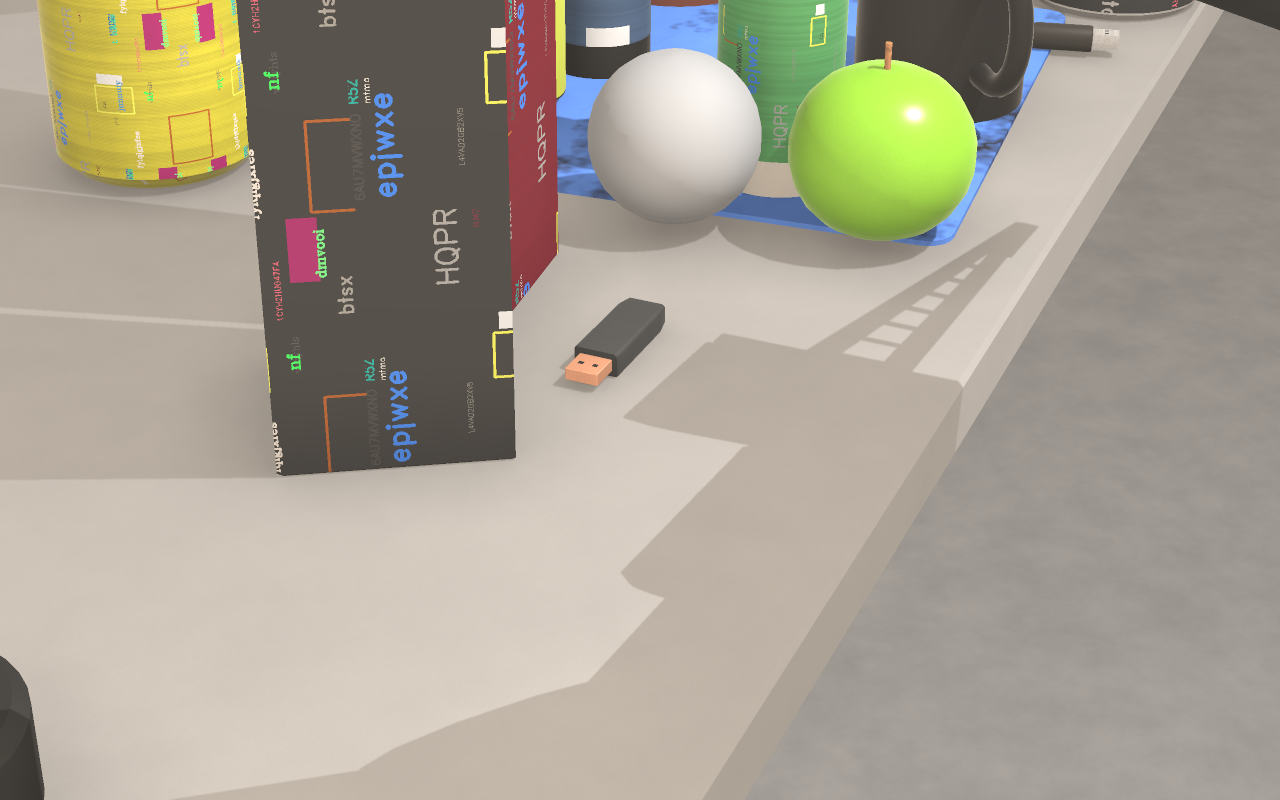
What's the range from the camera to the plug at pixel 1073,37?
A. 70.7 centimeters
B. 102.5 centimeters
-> B. 102.5 centimeters
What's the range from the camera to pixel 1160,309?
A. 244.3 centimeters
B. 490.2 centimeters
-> A. 244.3 centimeters
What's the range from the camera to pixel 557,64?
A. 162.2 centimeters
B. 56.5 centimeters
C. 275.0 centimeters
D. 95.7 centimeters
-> D. 95.7 centimeters
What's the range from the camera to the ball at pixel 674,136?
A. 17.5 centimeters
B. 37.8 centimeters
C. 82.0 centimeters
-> C. 82.0 centimeters
